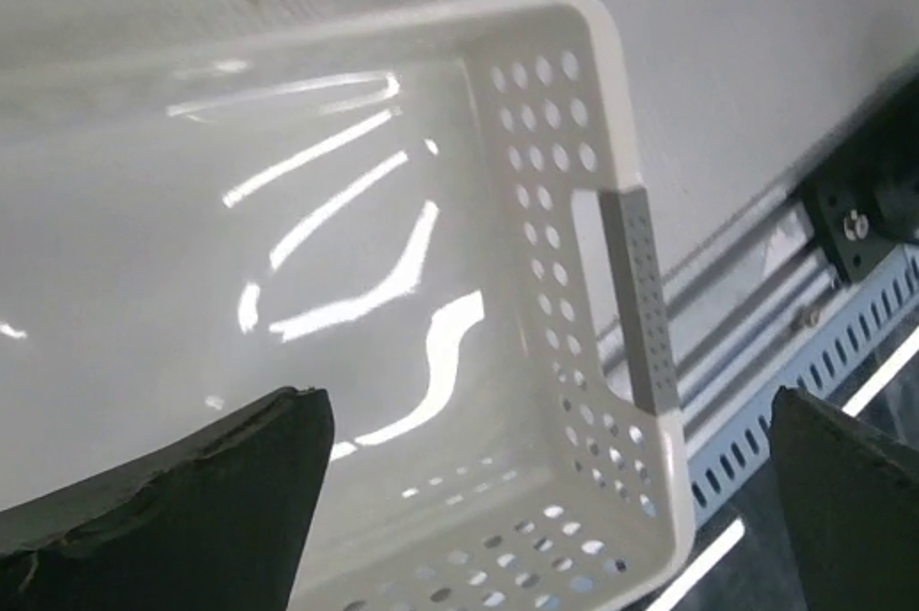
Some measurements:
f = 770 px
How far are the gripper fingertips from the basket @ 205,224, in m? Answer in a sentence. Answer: The separation between the fingertips and the basket @ 205,224 measures 0.175m.
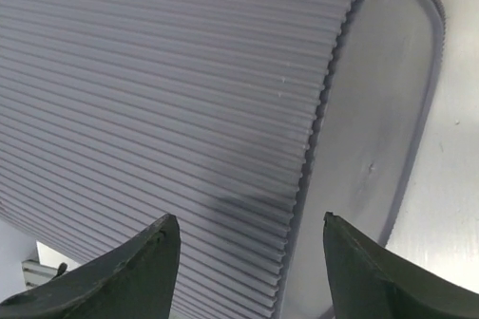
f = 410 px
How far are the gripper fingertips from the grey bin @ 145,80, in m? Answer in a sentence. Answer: The separation between the fingertips and the grey bin @ 145,80 measures 0.079m.
